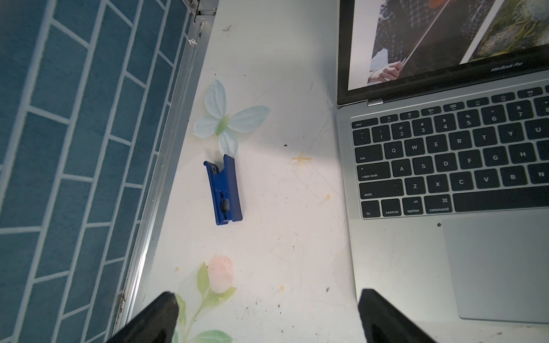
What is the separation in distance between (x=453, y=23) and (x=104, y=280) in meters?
0.522

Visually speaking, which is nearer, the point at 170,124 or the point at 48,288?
the point at 48,288

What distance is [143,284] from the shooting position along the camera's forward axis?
0.963ft

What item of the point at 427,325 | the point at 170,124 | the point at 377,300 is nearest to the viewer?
the point at 377,300

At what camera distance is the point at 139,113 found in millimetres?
315

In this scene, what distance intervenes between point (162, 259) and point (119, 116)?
0.210m

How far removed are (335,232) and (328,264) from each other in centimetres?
3.5

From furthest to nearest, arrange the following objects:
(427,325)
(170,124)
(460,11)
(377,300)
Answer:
(170,124) → (427,325) → (460,11) → (377,300)

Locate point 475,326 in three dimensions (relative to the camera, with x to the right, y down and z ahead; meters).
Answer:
(0.183, 0.132, 0.174)

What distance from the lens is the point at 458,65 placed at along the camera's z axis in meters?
0.192

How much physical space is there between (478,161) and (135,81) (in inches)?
17.61

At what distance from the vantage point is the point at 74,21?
229 millimetres

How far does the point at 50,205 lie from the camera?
22.6 cm

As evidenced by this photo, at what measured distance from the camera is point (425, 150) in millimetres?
210

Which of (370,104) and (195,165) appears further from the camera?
(195,165)

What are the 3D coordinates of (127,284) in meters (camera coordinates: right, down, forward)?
(-0.265, 0.191, 0.327)

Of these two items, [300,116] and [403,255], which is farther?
[300,116]

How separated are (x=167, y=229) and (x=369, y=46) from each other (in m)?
0.319

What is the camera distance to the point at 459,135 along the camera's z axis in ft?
0.672

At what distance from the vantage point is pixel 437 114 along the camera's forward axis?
21.4 centimetres

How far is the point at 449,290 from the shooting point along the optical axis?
0.186 m

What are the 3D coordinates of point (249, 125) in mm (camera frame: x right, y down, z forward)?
(-36, -59, 270)

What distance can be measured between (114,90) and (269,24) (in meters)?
0.239
